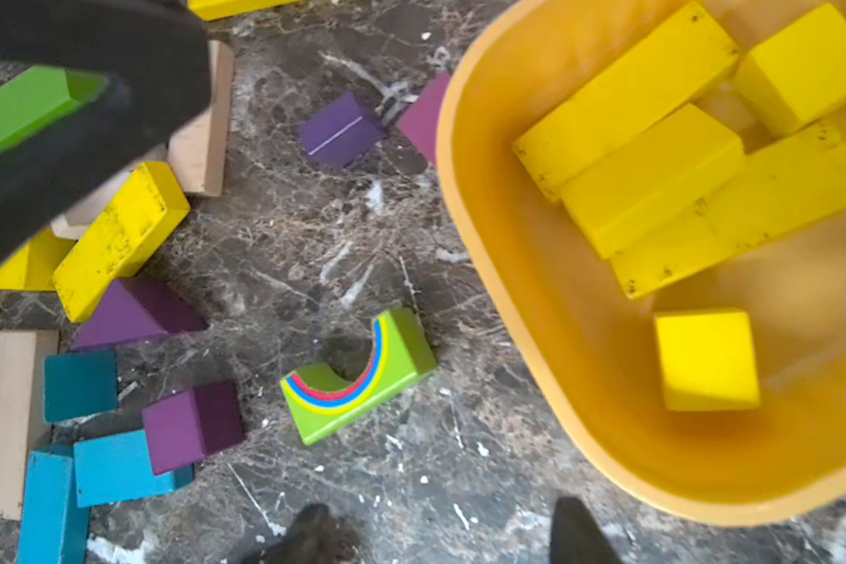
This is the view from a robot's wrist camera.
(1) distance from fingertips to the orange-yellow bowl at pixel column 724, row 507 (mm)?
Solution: Approximately 101 mm
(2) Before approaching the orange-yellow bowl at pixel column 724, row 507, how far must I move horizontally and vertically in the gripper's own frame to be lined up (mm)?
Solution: 78 mm to the right / 49 mm down
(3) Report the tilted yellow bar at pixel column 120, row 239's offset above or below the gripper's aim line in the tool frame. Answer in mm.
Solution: 49 mm down
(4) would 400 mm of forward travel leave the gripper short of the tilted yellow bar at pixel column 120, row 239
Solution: No
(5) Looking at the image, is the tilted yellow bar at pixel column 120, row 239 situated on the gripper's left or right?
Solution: Left
